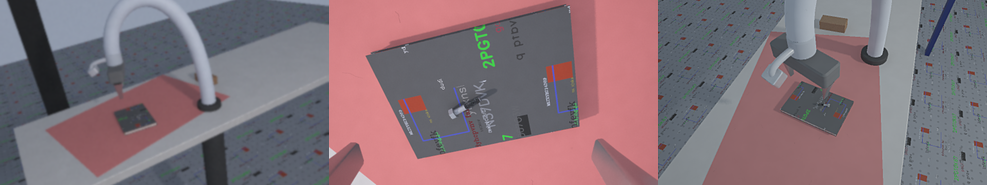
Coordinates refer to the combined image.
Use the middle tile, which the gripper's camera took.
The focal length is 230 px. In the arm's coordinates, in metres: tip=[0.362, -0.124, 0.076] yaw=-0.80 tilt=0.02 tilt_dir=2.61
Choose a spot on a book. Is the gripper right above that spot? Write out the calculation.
Book: at (490, 69)
Going straight down, the gripper lands at: (483, 70)
Error right in the picture ≈ 0.006 m
Error up in the picture ≈ 0.000 m
Picture right, in the arm's axes = (cos(yaw), sin(yaw)) = (cos(-0.80), sin(-0.80)) = (0.697, -0.717)
Picture up, in the arm's axes = (-sin(yaw), cos(yaw)) = (0.717, 0.697)
Move = error right × picture right + error up × picture up = 0.006 × (0.697, -0.717) + 0.000 × (0.717, 0.697) = (0.004, -0.004) m
Target = tip + move = (0.362, -0.124) + (0.004, -0.004) = (0.366, -0.128) m
Length of the move = √(0.004² + (-0.004)²) = 0.006 m
Lined up (within 0.02 m)? 0.006 < 0.02, so yes
